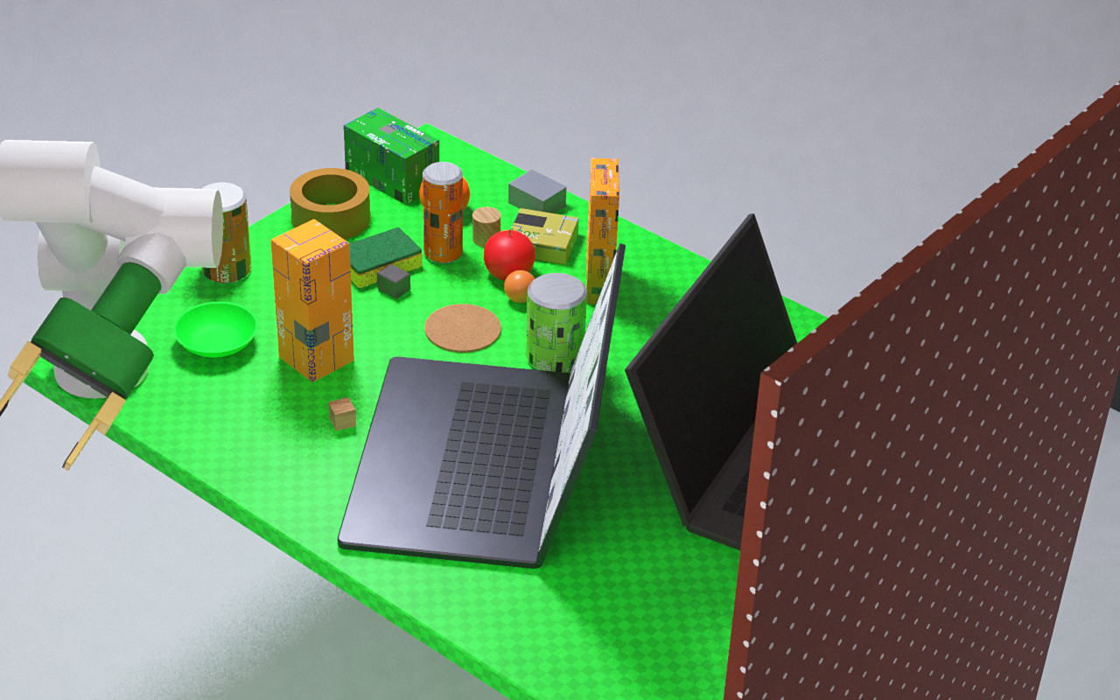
- the camera and the bowl seen at (215, 328) more than 1 metre apart?
- Yep
- which of the cylinder seen at (485, 225) and pixel (696, 92) does the camera see from farther away
Answer in a sentence.
- Between pixel (696, 92) and the cylinder seen at (485, 225), the one that lies farther from the camera is pixel (696, 92).
- Give the range difference of the ball seen at (518, 285) relative to pixel (647, 621). Answer in a sentence.
- The depth of the ball seen at (518, 285) exceeds that of pixel (647, 621) by 0.4 metres.
- distance from camera to the block seen at (394, 281)? Answer in a sentence.
- Relative to the camera, the block seen at (394, 281) sits at a depth of 2.7 metres.
